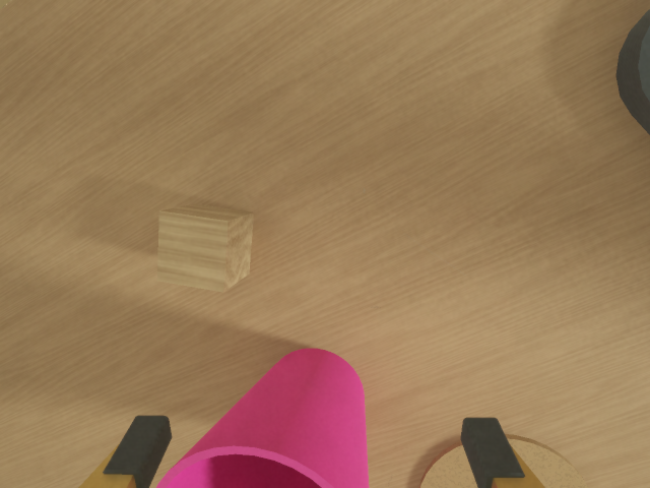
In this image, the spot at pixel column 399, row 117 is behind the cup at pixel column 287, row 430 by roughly 2in.
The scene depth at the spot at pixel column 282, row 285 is 9in.
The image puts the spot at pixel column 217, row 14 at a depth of 9in.
